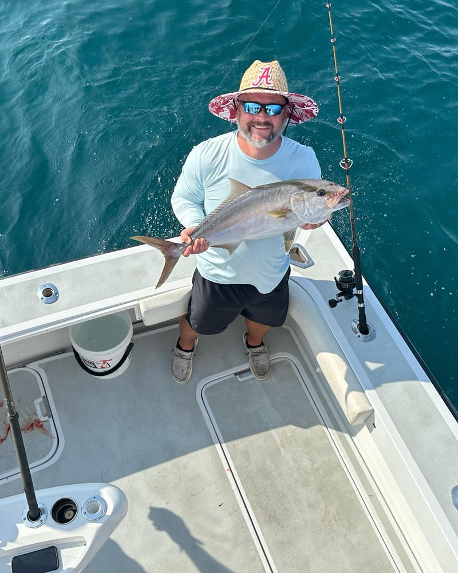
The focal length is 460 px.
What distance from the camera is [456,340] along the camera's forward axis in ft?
14.4

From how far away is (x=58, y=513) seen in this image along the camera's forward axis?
7.13 feet

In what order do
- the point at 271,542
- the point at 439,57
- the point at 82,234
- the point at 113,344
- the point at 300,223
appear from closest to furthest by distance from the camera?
the point at 300,223 < the point at 271,542 < the point at 113,344 < the point at 82,234 < the point at 439,57

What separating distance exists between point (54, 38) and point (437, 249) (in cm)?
616

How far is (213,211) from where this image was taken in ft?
7.75

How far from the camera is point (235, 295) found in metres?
2.81

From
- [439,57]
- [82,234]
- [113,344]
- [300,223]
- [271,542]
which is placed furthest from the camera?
[439,57]

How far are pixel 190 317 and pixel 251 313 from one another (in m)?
0.40

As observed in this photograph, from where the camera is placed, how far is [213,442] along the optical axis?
10.3 ft

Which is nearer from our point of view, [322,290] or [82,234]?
[322,290]

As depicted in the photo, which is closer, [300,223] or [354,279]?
[300,223]

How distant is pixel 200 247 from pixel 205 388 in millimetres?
1427

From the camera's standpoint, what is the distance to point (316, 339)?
306 centimetres

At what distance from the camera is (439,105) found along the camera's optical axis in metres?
6.16

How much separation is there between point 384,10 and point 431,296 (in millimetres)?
5336

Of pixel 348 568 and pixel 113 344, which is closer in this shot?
pixel 348 568

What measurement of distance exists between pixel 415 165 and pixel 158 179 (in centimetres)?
306

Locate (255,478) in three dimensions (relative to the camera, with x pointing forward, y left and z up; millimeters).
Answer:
(3010, -170, -1249)

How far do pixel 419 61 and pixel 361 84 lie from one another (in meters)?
1.15

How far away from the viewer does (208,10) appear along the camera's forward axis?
23.7ft

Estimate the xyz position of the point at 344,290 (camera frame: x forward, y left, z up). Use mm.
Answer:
(3014, -753, -24)

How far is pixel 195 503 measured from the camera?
289cm

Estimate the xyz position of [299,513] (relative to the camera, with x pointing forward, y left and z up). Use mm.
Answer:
(2885, -442, -1419)
